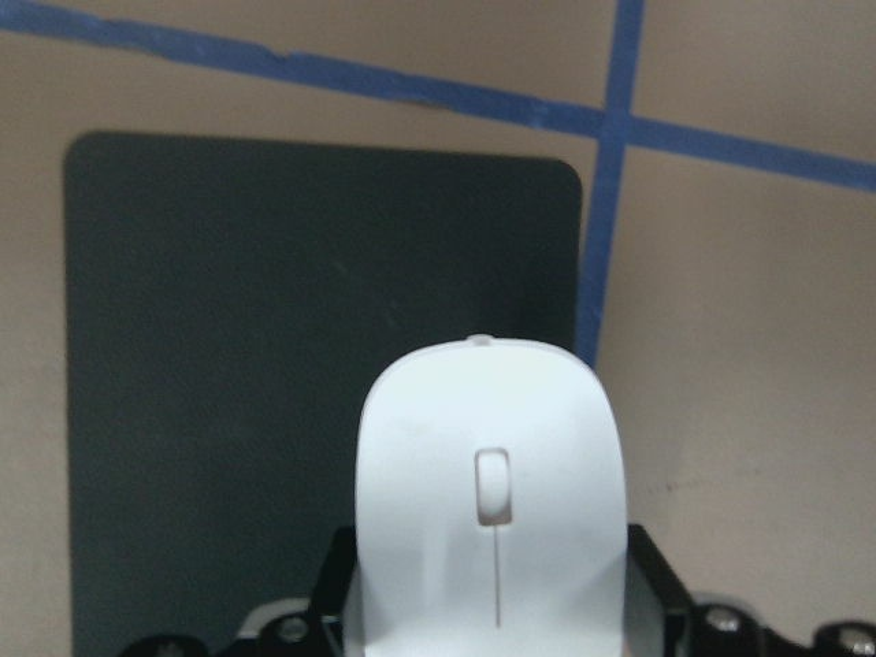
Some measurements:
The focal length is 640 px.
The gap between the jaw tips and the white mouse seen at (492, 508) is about three centimetres.
